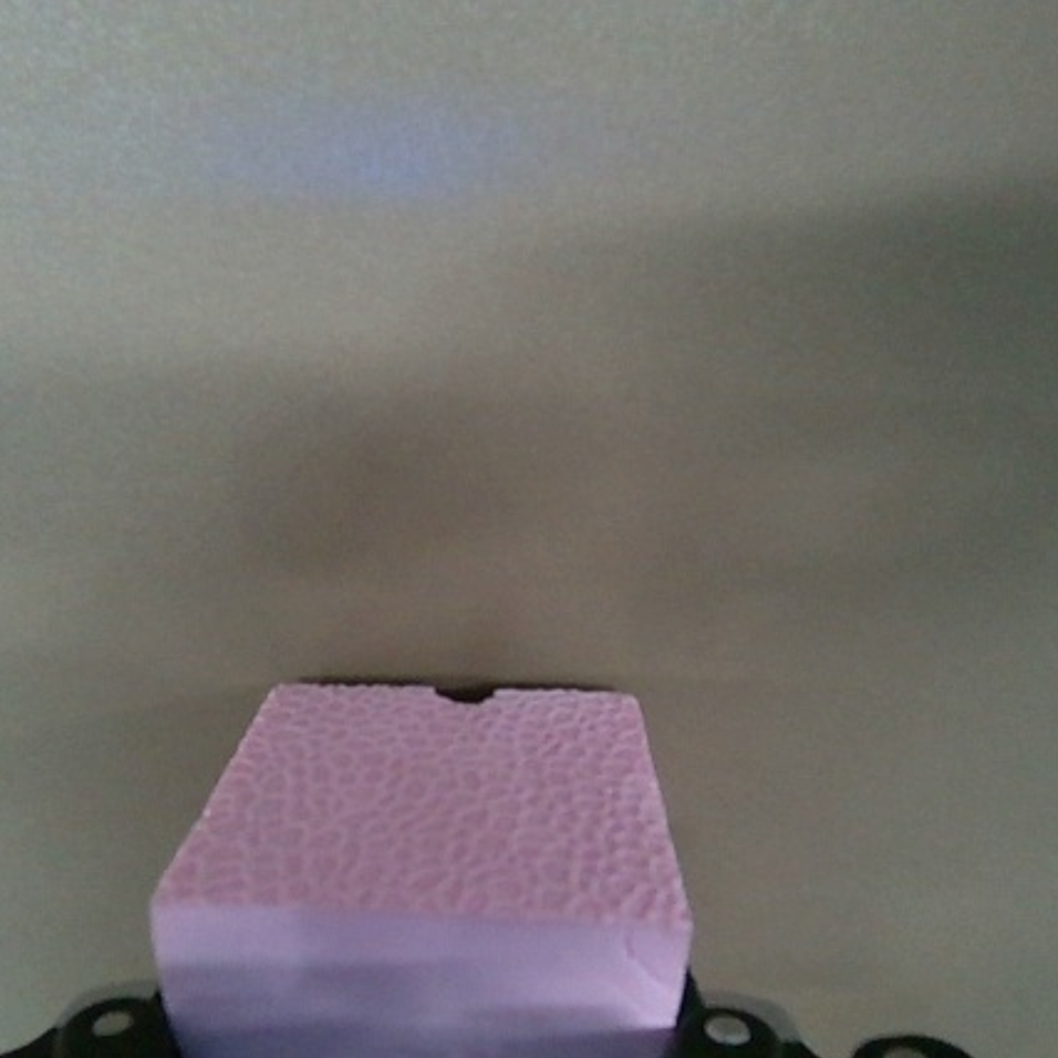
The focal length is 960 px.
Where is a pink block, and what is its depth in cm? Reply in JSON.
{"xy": [424, 915], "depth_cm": 10.3}
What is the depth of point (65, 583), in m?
0.150
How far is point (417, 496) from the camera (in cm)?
14.6
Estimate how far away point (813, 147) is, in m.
0.127
